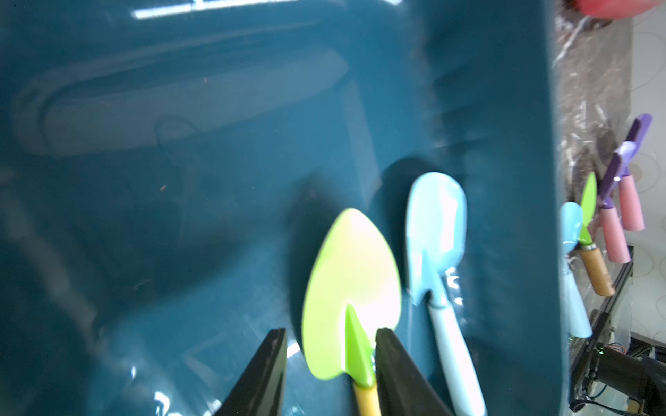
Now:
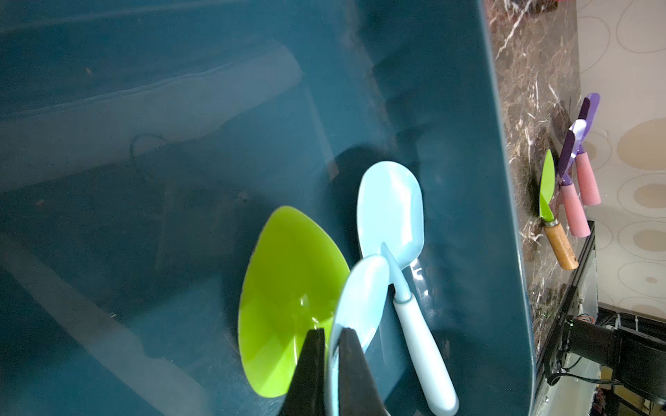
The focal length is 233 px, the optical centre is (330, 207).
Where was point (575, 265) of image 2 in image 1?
[611, 292]
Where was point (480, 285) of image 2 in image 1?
[518, 299]
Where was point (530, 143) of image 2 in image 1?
[572, 163]
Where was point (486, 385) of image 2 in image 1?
[513, 398]
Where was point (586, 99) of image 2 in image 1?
[636, 119]
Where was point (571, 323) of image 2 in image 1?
[601, 351]
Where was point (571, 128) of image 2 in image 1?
[617, 150]
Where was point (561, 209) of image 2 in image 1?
[599, 232]
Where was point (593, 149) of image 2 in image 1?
[639, 172]
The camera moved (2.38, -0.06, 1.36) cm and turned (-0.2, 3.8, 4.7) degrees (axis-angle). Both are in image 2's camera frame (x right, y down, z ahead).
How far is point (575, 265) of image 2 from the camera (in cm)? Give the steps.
Match in image 1: (611, 292)
Lens distortion: small
Corrected for the turn = (611, 292) rotated by (0.2, -3.8, -4.7) degrees = (581, 264)
Disparity in x = 581 − 575 = 6 px, too small to triangulate
Estimated depth ≈ 38.4 cm
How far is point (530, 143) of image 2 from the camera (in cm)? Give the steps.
Match in image 1: (572, 163)
Lens distortion: small
Corrected for the turn = (572, 163) rotated by (0.2, -3.8, -4.7) degrees = (538, 147)
Disparity in x = 538 − 530 = 8 px, too small to triangulate
Estimated depth ≈ 34.0 cm
